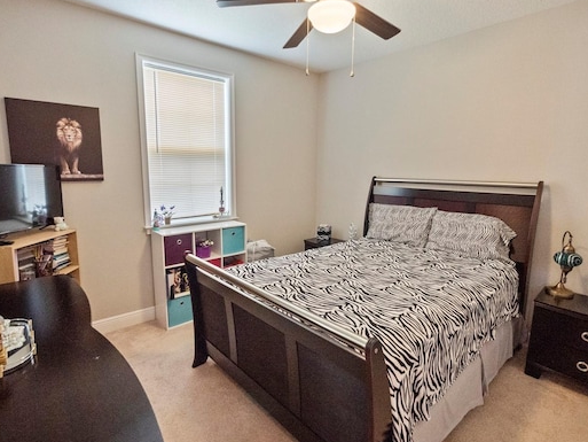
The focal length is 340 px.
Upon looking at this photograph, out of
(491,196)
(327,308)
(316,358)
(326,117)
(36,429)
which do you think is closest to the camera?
(36,429)

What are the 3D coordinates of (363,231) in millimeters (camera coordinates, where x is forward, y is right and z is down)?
(3780, 784, 116)

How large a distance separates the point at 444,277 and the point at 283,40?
8.35 ft

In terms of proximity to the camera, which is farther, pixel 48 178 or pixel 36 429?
pixel 48 178

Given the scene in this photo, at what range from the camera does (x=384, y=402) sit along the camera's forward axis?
4.13ft

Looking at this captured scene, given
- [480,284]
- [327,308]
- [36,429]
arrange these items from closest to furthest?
[36,429]
[327,308]
[480,284]

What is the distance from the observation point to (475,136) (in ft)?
10.0

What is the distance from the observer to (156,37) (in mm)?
2968

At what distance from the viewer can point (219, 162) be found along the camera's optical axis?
363cm

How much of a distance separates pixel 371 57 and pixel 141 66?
2.33 metres

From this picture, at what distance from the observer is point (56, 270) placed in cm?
247

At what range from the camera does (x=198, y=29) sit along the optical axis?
9.69 feet

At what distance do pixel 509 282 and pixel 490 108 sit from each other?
152 centimetres

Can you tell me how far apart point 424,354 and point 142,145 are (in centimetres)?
277

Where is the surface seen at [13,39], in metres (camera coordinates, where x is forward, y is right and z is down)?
(2.35, -1.97, -1.27)

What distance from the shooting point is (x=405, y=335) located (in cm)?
153

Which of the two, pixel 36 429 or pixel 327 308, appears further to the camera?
pixel 327 308

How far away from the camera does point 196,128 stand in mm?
3413

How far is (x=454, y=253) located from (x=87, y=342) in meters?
2.67

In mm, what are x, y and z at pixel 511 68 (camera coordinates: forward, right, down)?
(2786, 1798, -1259)

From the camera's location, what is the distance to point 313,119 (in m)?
4.33

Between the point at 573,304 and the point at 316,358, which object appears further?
the point at 573,304

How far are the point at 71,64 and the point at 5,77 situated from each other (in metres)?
0.44
